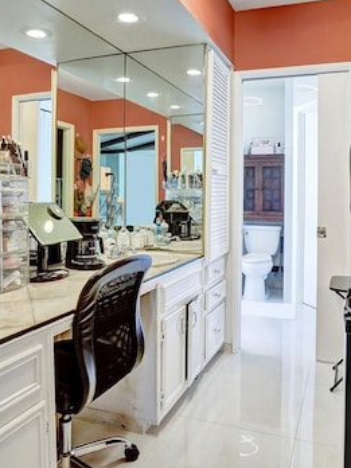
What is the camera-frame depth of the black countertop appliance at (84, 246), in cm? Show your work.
Edge pixels: (83, 216), (83, 270)
Actual size across the line of sight ≈ 30.3 cm
Apparent size = 270 - 216 = 54 px
Focal length ≈ 390 px
Depth = focal length * actual size / apparent size = 390 * 30.3 / 54 = 218.8 cm
